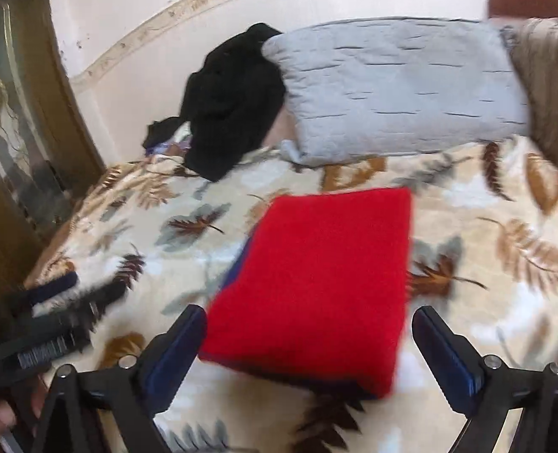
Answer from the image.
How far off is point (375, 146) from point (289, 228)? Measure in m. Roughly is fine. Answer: 0.25 m.
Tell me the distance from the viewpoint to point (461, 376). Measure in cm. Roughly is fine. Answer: 6 cm.
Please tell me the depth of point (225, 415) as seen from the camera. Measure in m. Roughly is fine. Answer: 0.19 m.
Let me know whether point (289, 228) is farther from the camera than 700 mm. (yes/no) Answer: No.
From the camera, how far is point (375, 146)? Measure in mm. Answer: 429 mm.
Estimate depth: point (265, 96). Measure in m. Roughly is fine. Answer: 0.58 m.
